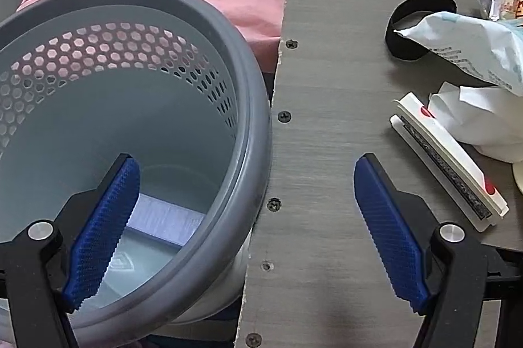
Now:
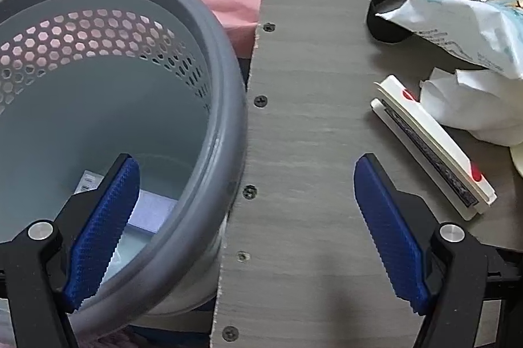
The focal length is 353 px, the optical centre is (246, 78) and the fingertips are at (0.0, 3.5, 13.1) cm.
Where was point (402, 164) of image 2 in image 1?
[419, 177]
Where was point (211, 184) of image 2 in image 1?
[239, 197]
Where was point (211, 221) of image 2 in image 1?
[238, 232]
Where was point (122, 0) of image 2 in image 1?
[145, 14]
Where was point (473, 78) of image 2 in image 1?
[479, 95]
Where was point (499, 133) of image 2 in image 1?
[502, 149]
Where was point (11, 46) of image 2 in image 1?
[32, 57]
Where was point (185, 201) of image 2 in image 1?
[215, 212]
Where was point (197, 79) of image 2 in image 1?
[220, 93]
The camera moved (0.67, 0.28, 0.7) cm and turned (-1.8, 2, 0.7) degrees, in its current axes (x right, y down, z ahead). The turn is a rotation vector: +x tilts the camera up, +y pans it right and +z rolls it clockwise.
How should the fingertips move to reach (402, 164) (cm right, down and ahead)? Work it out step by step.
Same point in image 1: (419, 177)
Lens distortion: too large to triangulate
Estimated depth ≈ 17.0 cm
Right of the camera ≈ 8.3 cm
Down from the camera ≈ 4.5 cm
From the fingertips = (right, down, depth) - fingertips = (8.3, 4.5, 17.0) - (0.0, 3.5, 13.1) = (8.3, 1.0, 3.9) cm
Is that point where the fingertips would close? no
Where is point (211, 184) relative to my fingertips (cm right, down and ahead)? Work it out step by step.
Same point in image 1: (239, 197)
Lens distortion: too large to triangulate
Estimated depth ≈ 14.6 cm
Right of the camera ≈ -1.5 cm
Down from the camera ≈ 4.6 cm
From the fingertips = (right, down, depth) - fingertips = (-1.5, 4.6, 14.6) - (0.0, 3.5, 13.1) = (-1.5, 1.1, 1.5) cm
Is that point where the fingertips would close? maybe
